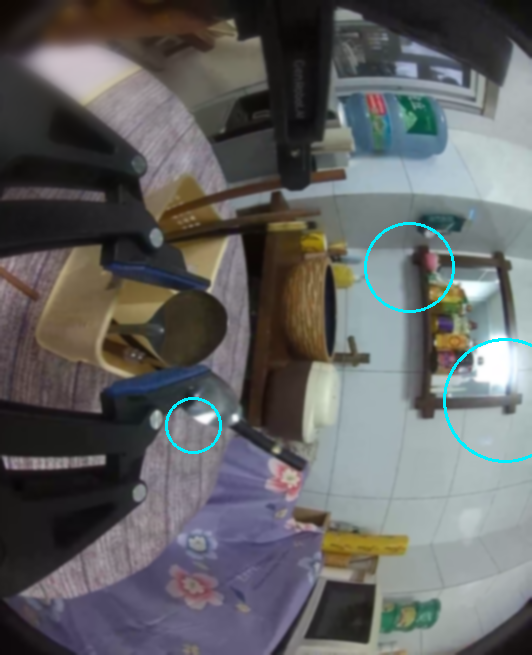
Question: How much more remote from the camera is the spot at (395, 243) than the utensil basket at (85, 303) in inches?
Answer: 36.2 inches.

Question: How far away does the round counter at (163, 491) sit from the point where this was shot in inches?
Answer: 11.9 inches.

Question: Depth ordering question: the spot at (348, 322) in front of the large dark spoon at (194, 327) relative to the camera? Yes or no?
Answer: No.

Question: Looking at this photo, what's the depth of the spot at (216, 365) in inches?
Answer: 18.3 inches.

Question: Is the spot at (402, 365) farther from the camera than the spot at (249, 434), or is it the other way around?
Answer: The spot at (402, 365).

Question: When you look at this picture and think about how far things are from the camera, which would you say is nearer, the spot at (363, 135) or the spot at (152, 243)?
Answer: The spot at (152, 243).

